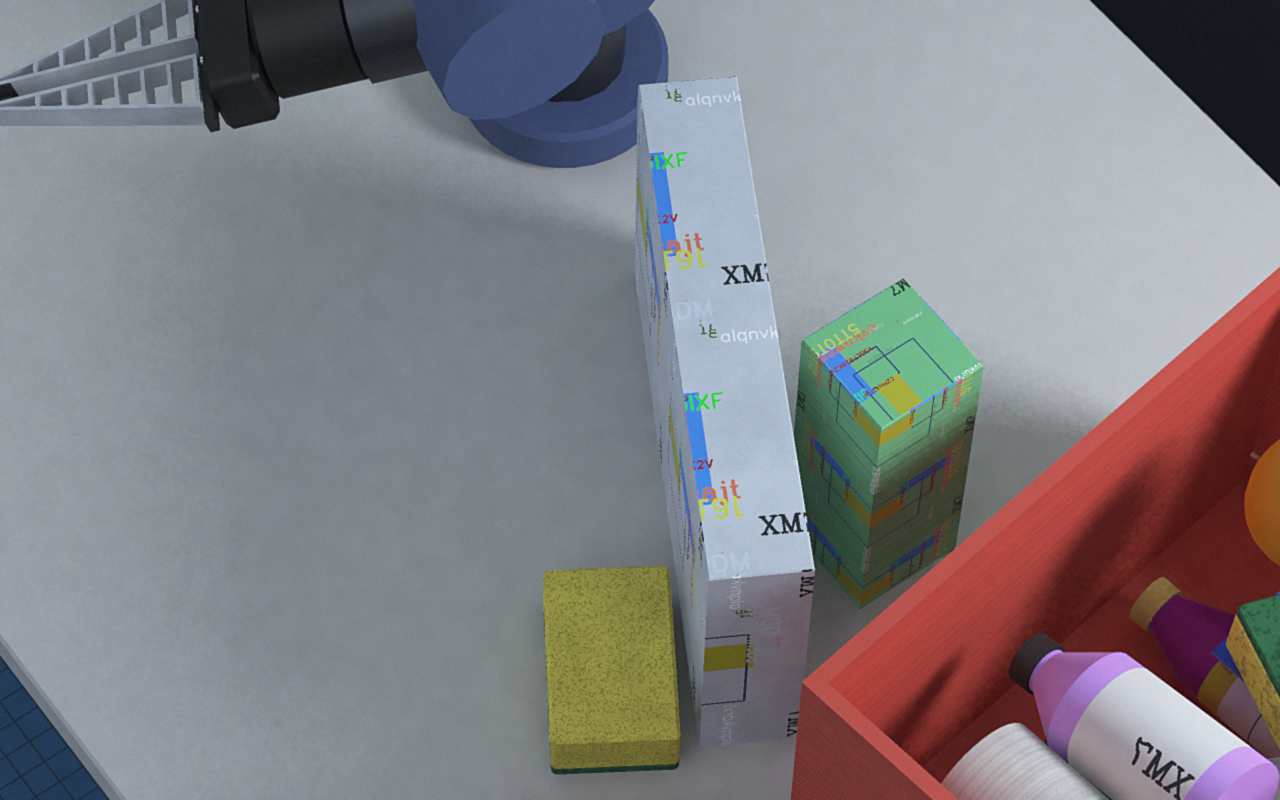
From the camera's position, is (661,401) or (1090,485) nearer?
(1090,485)

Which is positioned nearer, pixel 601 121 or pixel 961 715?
pixel 961 715

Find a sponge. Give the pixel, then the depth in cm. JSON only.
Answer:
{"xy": [611, 670], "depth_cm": 221.8}

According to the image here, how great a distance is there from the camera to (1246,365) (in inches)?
86.14

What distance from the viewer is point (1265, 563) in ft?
7.550

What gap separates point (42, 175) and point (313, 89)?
307mm

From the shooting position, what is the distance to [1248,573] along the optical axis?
2.298 meters

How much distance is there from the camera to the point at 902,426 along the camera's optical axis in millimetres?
2134

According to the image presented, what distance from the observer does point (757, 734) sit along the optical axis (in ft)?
7.323

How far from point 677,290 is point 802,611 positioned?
7.51 inches

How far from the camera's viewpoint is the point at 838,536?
2.254m

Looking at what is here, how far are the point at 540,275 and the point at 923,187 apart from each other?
0.790ft

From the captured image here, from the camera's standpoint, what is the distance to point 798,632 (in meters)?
2.137

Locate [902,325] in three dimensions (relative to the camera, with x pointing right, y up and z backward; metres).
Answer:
(0.141, 0.040, -2.155)

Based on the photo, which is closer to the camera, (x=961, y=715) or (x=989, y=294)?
(x=961, y=715)

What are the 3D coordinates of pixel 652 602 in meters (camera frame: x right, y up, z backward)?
(0.007, -0.113, -2.241)

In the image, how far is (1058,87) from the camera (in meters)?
2.484

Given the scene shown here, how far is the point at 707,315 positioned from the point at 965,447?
6.50 inches
